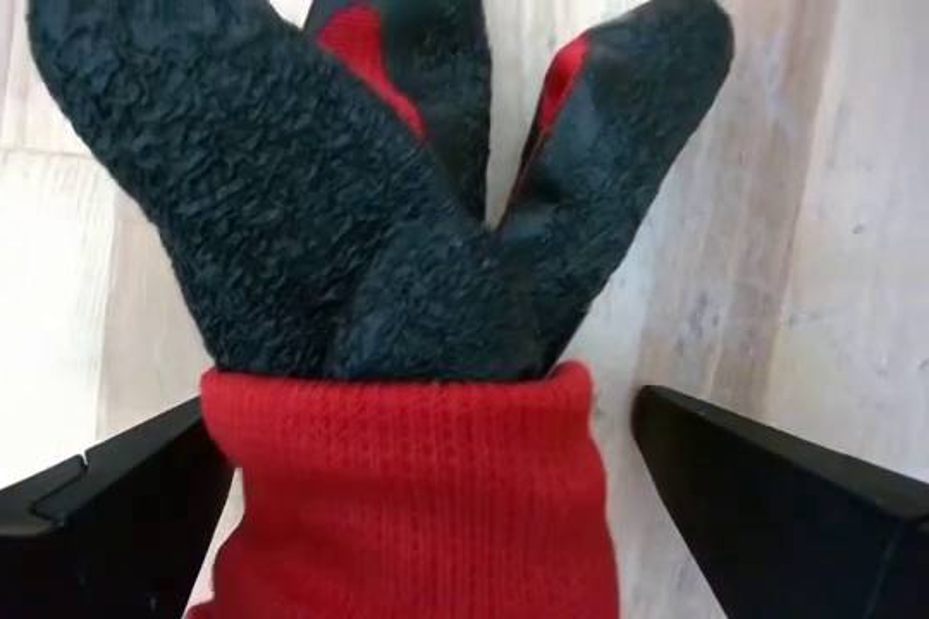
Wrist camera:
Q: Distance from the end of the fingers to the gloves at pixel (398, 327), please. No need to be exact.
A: about 5 centimeters
